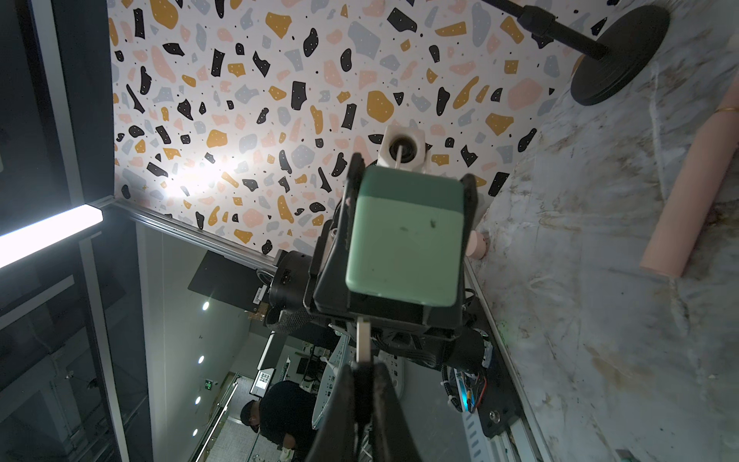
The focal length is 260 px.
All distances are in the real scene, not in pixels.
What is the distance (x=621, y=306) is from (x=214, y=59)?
79.1cm

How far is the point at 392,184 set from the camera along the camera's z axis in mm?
98

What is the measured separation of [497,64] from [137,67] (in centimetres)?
80.1

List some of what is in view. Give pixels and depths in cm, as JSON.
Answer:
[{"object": "silver USB plug", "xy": [363, 337], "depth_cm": 10.4}]

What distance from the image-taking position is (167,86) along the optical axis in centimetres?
61.4

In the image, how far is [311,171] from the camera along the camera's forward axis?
654mm

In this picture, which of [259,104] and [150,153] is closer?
[259,104]

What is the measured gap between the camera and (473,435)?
0.372 m

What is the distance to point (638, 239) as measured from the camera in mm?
257

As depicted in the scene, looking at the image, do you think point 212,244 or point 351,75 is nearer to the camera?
point 351,75

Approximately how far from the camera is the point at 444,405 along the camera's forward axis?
1.521 feet

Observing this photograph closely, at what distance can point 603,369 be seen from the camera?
0.248 meters

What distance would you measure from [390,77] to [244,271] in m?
0.727

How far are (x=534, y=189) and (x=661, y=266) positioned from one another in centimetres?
24.1

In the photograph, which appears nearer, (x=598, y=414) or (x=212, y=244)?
(x=598, y=414)

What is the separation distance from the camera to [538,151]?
1.512ft

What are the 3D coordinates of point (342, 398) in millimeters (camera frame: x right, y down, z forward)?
(-6, 46, 75)

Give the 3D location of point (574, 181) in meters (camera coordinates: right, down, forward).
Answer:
(0.293, -0.063, 0.361)
